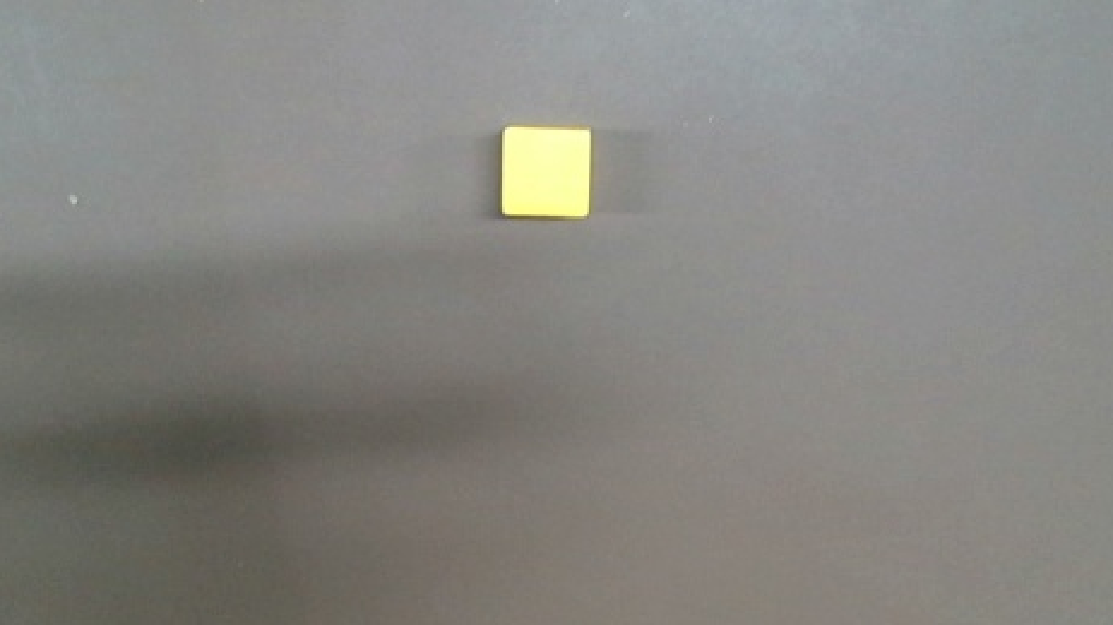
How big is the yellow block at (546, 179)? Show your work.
Real size ≈ 5.1 cm
Edges: (546, 128), (546, 217)
Apparent size = 217 - 128 = 89 px
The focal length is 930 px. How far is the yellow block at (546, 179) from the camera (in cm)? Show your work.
Depth = focal length × real size / apparent size = 930 × 5.1 / 89 = 53.3 cm
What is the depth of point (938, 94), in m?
0.57
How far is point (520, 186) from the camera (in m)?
0.54
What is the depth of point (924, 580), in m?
0.65
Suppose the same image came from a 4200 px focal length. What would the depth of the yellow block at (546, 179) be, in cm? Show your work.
Depth = focal length × real size / apparent size = 4200 × 5.1 / 89 = 240.7 cm
